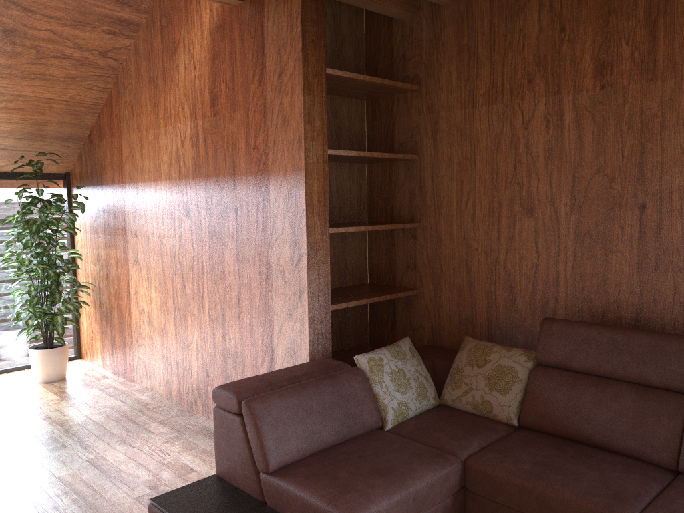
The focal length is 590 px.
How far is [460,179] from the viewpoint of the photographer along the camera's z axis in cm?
313

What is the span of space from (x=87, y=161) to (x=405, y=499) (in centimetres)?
372

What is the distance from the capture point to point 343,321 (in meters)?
3.56

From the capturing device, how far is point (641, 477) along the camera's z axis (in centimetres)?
207

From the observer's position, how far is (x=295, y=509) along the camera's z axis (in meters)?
2.05

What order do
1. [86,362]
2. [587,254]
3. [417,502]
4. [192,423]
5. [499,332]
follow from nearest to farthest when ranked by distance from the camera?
1. [417,502]
2. [587,254]
3. [499,332]
4. [192,423]
5. [86,362]

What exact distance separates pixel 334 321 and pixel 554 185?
147 cm

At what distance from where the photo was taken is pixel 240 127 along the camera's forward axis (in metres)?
3.08

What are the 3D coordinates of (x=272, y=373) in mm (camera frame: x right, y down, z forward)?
(-340, 487, 2533)

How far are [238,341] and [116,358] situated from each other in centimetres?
171

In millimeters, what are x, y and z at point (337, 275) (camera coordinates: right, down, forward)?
(-83, 92, 3500)

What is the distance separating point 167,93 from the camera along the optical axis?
359cm

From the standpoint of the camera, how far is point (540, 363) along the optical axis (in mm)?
2621

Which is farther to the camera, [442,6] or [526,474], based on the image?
[442,6]

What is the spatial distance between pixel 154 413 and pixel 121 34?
2.39 metres

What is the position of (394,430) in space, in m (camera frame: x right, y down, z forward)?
(0.18, 0.74, 2.56)

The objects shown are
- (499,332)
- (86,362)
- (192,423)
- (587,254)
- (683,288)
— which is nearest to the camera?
(683,288)

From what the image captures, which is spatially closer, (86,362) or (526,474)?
(526,474)

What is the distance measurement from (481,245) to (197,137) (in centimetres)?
171

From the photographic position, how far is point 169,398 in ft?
12.8

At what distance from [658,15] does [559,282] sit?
119 cm

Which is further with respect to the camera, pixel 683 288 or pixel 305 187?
pixel 305 187

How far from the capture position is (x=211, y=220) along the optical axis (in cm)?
336
